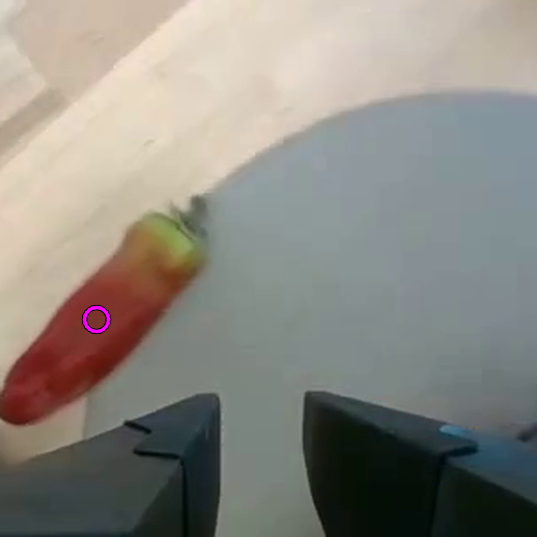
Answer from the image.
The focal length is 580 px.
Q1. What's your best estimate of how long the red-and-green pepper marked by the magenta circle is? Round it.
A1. 6 in

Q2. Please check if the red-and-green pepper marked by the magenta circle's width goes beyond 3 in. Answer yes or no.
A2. no

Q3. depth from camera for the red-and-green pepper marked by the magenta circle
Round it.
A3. 10 in

